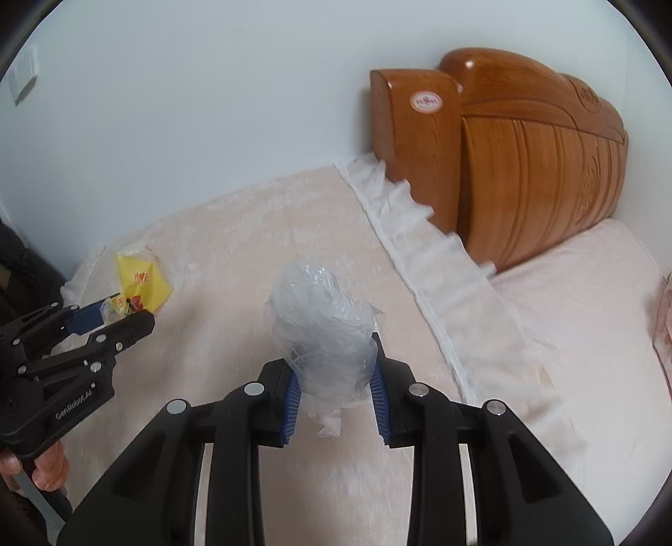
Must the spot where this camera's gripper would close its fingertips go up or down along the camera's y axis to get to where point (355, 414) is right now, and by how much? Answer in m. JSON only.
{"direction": "down", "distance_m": 0.080}

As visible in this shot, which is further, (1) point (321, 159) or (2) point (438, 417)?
(1) point (321, 159)

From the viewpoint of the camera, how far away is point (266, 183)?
46.3 centimetres

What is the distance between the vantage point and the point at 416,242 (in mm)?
313

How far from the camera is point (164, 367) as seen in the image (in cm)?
24.0

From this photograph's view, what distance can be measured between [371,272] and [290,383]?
22.4 cm

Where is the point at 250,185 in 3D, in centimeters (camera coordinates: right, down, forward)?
(-16.6, -17.8, 46.5)

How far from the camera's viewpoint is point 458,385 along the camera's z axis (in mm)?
196

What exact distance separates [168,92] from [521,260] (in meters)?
0.945

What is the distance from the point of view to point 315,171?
0.469 meters

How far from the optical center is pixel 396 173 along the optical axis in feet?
1.307

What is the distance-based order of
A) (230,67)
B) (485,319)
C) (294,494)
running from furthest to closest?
(230,67), (485,319), (294,494)

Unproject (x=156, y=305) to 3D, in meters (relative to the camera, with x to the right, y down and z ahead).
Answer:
(-0.113, 0.018, 0.135)

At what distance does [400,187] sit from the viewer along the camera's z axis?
0.372m

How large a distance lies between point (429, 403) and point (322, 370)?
1.75 inches

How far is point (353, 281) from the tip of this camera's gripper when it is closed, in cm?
16.6

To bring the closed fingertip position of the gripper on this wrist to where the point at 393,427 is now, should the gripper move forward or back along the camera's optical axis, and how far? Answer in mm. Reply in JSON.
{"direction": "back", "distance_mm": 66}

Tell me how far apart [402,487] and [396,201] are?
1.159 ft

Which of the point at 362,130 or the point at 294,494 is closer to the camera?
the point at 294,494

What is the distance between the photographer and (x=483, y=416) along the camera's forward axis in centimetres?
6.0

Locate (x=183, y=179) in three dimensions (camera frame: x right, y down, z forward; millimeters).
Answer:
(-290, -187, 409)

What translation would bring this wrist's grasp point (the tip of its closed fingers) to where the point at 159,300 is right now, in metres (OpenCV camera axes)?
(-0.112, -0.022, 0.006)

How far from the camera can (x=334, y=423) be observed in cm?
13.4

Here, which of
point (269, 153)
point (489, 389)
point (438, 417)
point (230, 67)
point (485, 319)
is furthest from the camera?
point (269, 153)

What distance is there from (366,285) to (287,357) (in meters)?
0.197

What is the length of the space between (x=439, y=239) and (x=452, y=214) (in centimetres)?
21.0

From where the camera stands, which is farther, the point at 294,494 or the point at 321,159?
the point at 321,159
